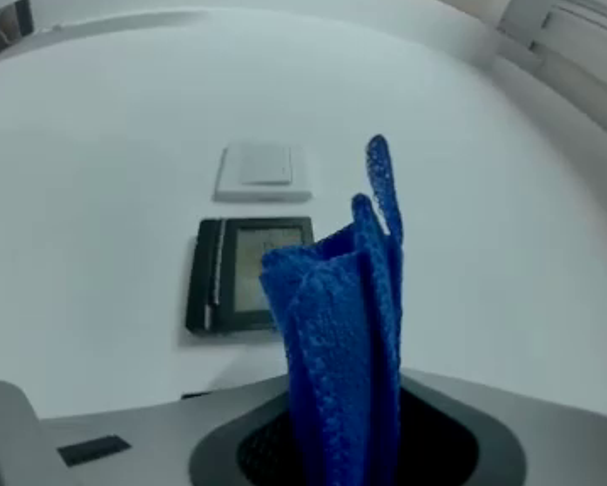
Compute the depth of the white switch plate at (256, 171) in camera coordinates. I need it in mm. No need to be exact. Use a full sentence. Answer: The white switch plate at (256, 171) sits 248 millimetres from the camera.
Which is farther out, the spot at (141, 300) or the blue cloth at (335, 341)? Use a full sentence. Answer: As for the spot at (141, 300) and the blue cloth at (335, 341), the farther away is the spot at (141, 300).
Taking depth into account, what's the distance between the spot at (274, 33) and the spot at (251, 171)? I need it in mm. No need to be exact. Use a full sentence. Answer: A string stretched from the spot at (274, 33) to the spot at (251, 171) would measure 757 millimetres.
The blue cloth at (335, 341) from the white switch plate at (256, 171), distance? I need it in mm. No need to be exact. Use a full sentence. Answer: Measured point to point, the blue cloth at (335, 341) and the white switch plate at (256, 171) are 209 millimetres apart.
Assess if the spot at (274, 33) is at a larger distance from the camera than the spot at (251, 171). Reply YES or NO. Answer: YES
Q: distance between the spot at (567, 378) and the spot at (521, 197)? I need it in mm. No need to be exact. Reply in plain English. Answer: Straight-line distance, the spot at (567, 378) to the spot at (521, 197): 297 millimetres.
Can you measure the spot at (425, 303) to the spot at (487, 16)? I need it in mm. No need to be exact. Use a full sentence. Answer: Going straight from the spot at (425, 303) to the spot at (487, 16) covers 2267 millimetres.
